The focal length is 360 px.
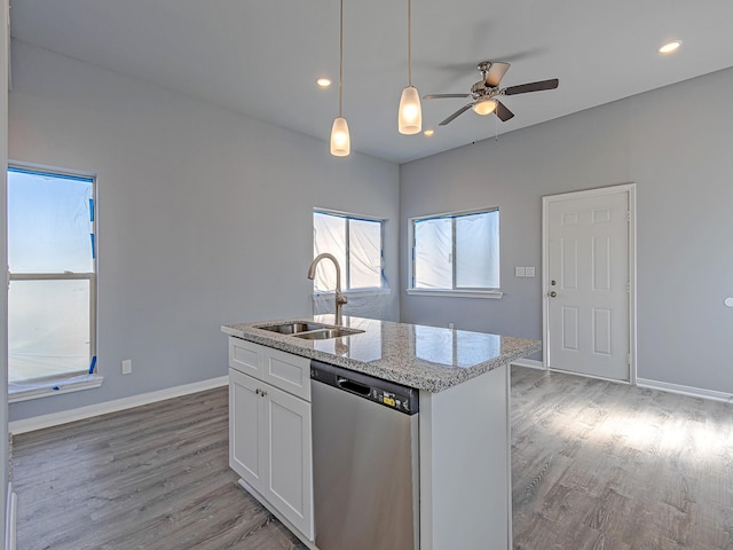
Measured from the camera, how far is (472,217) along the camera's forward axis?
16.9 ft

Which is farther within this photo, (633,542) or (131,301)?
(131,301)

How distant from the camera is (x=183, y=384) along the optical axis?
3521 mm

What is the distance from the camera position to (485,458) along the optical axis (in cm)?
133

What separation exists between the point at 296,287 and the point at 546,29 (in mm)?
3458

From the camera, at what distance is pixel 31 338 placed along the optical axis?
2.84 meters

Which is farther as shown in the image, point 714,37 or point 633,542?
point 714,37

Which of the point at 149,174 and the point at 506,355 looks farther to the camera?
the point at 149,174

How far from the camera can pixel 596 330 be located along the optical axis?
3965 millimetres

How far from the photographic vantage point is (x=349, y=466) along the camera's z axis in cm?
130

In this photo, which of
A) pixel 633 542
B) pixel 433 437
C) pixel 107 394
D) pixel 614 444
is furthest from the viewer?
pixel 107 394

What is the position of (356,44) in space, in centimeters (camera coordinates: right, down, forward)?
(-8, -179, 278)

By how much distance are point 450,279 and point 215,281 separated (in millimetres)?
3298

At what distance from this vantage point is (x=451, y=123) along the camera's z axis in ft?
14.0

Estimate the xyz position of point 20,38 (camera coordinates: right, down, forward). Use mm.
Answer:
(-2569, -1754, 2668)

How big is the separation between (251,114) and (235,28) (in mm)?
1442

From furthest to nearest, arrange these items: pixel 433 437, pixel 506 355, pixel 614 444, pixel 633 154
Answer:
pixel 633 154 > pixel 614 444 > pixel 506 355 > pixel 433 437

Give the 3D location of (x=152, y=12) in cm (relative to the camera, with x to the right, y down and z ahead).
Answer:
(-144, -177, 243)

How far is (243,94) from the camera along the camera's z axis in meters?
3.55

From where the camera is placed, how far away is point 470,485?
49.2 inches

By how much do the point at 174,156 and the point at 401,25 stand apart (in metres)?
2.38

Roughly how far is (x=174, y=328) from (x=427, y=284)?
143 inches

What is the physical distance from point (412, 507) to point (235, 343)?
1.27m
